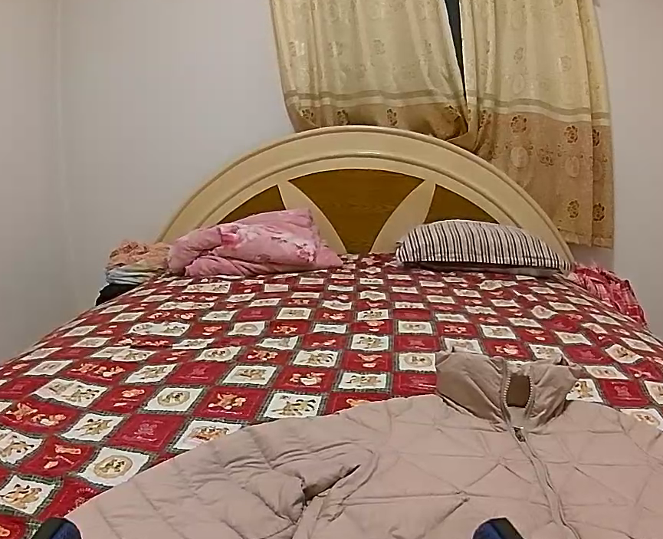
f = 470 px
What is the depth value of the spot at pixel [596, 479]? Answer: 0.377 m
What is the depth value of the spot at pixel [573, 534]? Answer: 0.308 m
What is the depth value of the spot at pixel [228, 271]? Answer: 1.446 m
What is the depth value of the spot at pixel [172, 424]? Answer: 0.533 m
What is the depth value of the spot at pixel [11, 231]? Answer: 1.780 m
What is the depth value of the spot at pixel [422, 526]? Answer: 0.331 m
